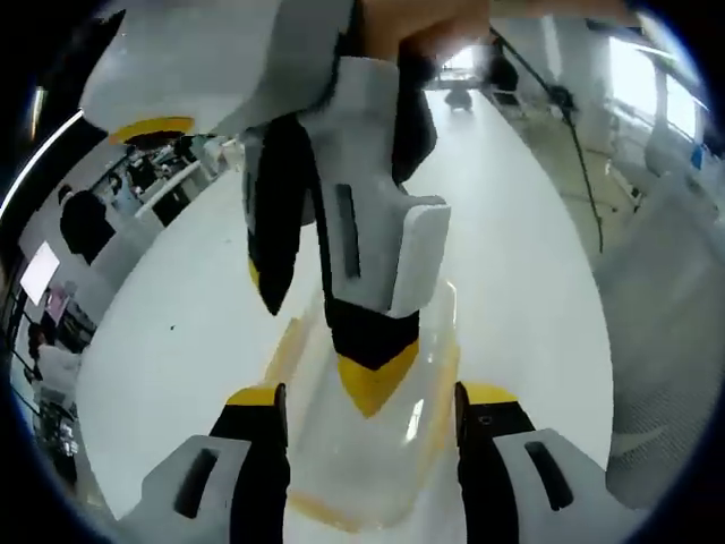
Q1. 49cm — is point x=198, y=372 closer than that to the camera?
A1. yes

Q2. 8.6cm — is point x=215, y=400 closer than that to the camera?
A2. no

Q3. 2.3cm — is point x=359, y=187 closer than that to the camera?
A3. no

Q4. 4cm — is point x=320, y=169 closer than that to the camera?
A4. no

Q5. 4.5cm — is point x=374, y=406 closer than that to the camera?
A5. no

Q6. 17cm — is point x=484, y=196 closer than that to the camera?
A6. no

